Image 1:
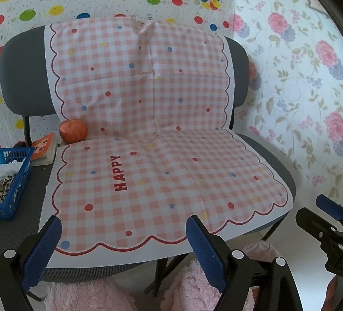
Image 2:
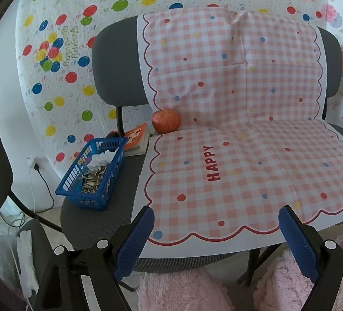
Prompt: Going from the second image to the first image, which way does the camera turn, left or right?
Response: right

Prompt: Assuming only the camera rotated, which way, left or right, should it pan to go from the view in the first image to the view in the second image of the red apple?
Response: left

